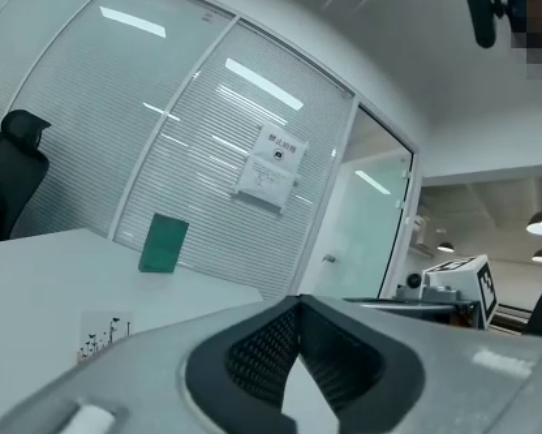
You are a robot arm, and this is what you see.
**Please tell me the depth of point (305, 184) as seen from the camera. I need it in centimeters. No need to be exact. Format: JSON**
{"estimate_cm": 128}

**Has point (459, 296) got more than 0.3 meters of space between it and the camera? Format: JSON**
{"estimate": false}

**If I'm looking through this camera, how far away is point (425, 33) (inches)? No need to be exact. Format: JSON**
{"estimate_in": 46}

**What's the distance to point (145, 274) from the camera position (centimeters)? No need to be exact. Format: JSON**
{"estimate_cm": 77}

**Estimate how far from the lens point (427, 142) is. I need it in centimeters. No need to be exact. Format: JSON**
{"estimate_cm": 176}

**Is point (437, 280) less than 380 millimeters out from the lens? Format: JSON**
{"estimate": true}

